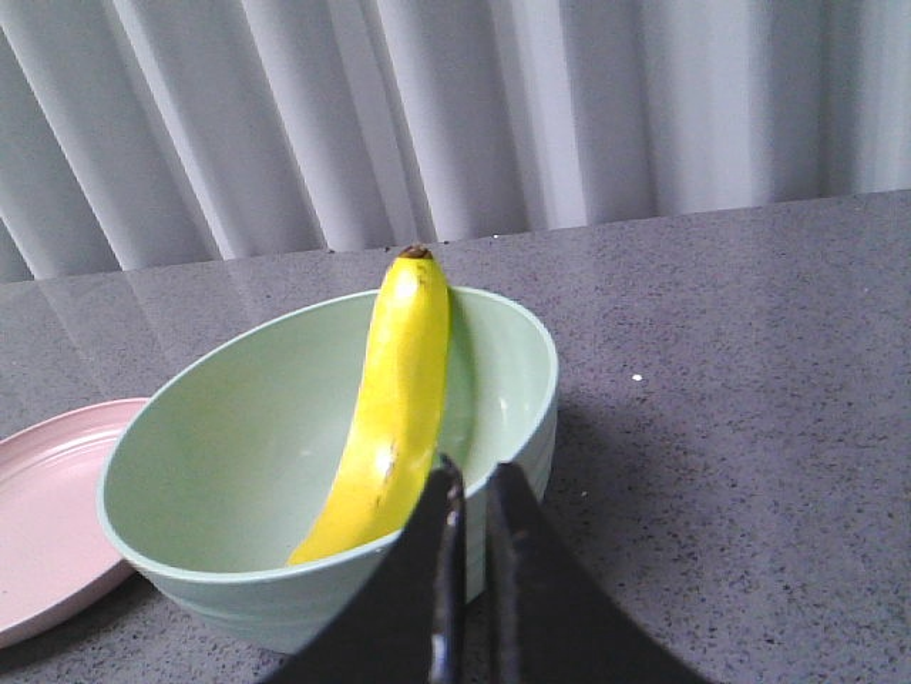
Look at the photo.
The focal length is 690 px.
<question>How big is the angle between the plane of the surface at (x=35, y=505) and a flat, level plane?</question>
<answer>~2°</answer>
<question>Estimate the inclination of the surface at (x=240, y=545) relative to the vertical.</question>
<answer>~43°</answer>
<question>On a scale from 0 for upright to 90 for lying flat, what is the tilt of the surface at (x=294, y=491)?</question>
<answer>~53°</answer>
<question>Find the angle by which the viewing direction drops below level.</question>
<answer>~29°</answer>
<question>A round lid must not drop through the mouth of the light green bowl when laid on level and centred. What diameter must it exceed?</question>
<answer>~19 centimeters</answer>
